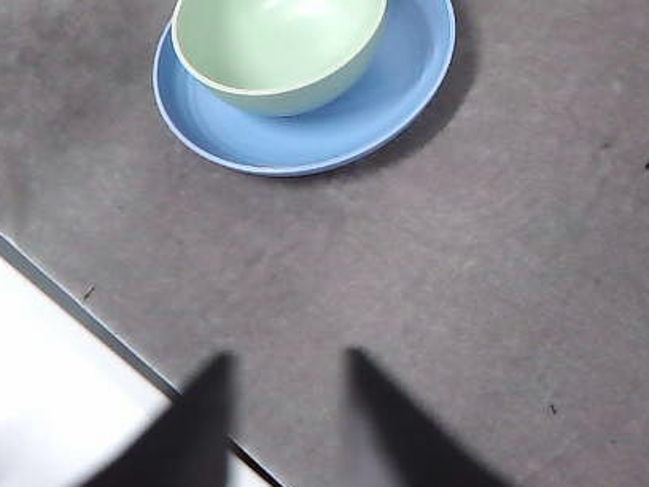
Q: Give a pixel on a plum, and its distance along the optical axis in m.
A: Not in the image.
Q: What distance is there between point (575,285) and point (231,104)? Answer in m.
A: 0.220m.
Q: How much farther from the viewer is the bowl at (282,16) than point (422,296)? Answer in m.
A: 0.096m.
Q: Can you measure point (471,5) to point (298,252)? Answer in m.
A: 0.212m.
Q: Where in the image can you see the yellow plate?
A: Yellow plate not found.
